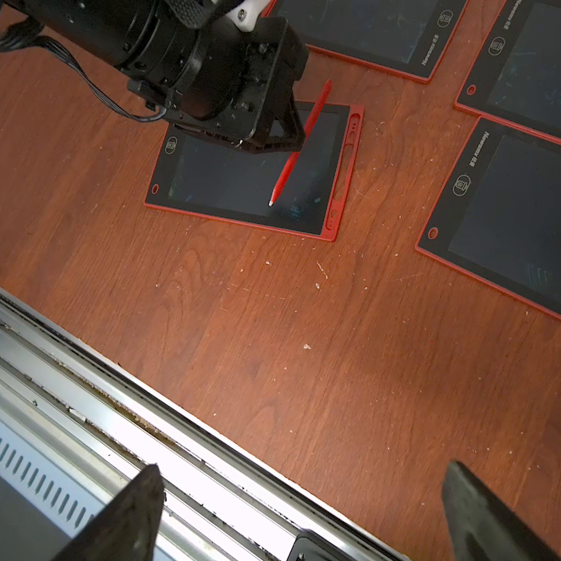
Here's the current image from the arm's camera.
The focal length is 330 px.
### Which direction, left or right, aligns the end effector with the writing tablet at (210, 181)? Reply in plain English.
My answer: left.

### Whether the red stylus is to the gripper's right. True or false?
true

### What is the up/down distance the TCP must travel in the tool frame to align with the writing tablet at (210, 181)? Use cm. Reply in plain English.
Go 3.0 cm up.

